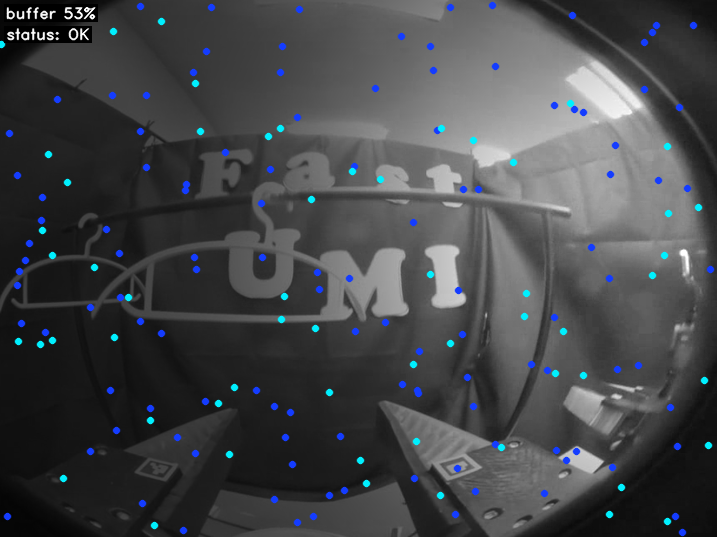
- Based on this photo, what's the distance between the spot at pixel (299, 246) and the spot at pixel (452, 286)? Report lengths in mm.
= 706
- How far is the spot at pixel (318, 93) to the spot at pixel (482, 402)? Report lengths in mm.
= 3349
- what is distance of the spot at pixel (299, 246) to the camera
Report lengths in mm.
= 1080
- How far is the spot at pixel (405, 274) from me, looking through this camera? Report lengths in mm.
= 1122
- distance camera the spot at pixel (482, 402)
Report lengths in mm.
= 1002
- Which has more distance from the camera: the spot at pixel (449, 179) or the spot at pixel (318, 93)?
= spot at pixel (318, 93)
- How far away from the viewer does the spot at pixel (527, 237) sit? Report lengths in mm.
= 1016
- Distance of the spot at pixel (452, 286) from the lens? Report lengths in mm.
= 1161
